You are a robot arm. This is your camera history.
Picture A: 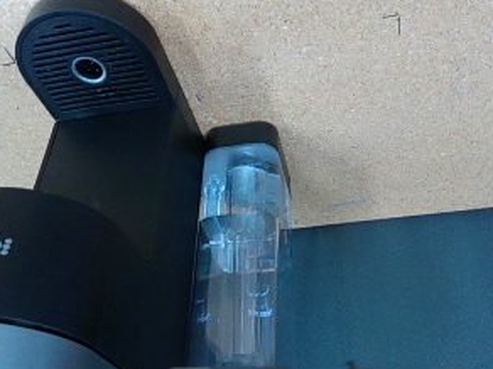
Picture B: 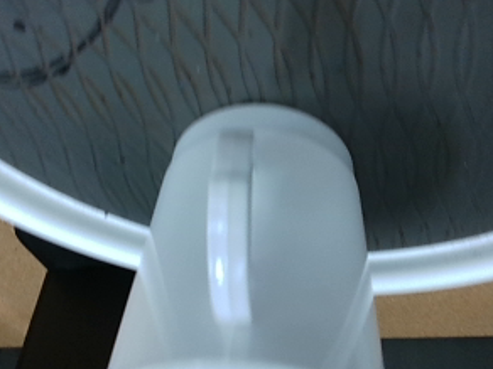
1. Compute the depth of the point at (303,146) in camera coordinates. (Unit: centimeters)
15.2 centimetres
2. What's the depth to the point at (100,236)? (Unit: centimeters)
20.7 centimetres
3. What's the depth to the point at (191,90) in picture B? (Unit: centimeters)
15.8 centimetres
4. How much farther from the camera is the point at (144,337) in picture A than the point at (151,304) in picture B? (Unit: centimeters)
22.0 centimetres
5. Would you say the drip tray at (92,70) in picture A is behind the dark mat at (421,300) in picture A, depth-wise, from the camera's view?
No
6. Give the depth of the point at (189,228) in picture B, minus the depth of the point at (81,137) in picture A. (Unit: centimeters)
-34.0 centimetres
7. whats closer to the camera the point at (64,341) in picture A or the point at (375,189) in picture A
The point at (64,341) in picture A
